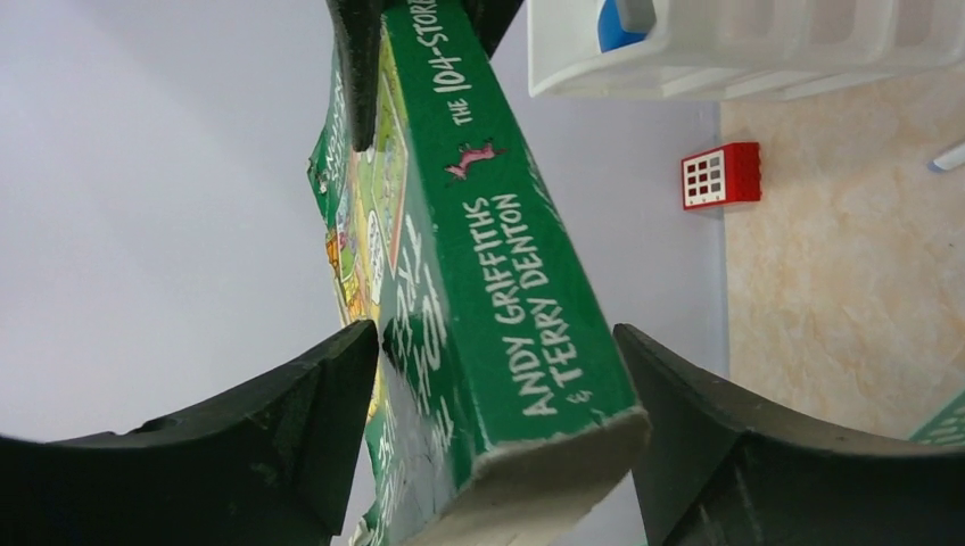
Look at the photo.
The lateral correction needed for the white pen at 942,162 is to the right.
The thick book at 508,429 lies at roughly 6cm from the camera.
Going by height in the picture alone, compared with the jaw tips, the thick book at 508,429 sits lower.
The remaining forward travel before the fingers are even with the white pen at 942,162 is 21cm.
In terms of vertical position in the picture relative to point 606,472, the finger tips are further up.
